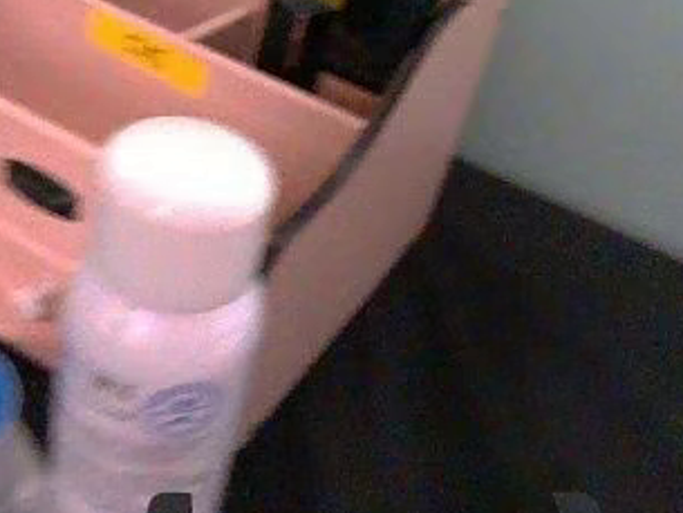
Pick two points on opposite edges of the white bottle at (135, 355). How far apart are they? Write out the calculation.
True size ≈ 4.3 cm
Endpoints: (60, 343), (252, 375)
Size in the image = √((252 - 60)² + (375 - 343)²) = 195 px
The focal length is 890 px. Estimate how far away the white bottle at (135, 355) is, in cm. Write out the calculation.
Depth = focal length × true size / size in the image = 890 × 4.3 / 195 = 19.6 cm
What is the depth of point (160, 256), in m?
0.17
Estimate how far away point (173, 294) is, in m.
0.17
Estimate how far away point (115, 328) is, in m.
0.18
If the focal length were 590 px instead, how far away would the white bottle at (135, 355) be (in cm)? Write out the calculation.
Depth = focal length × true size / size in the image = 590 × 4.3 / 195 = 13.0 cm
